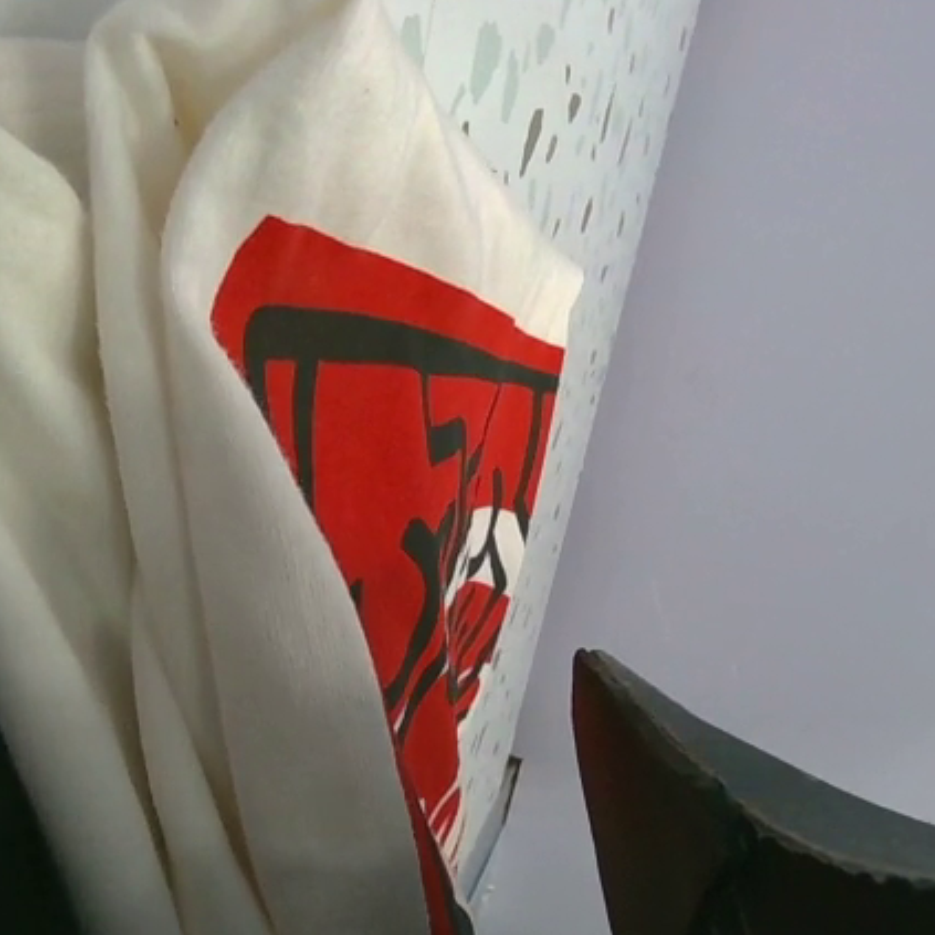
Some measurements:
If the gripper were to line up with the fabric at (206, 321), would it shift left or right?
Confirmed: left.

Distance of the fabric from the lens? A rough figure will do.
The depth is 9 cm.

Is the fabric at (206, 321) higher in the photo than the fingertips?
Yes.

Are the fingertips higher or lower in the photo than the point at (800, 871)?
In the photo, the fingertips appear higher than the point at (800, 871).

